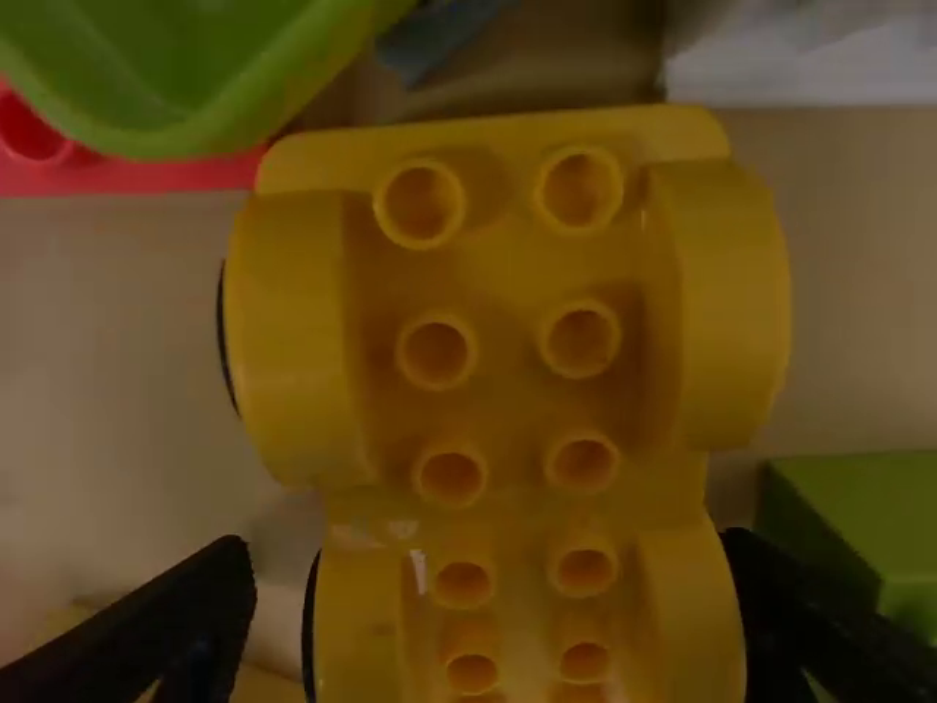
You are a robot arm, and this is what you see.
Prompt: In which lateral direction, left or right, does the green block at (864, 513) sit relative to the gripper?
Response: For the green block at (864, 513), it's right.

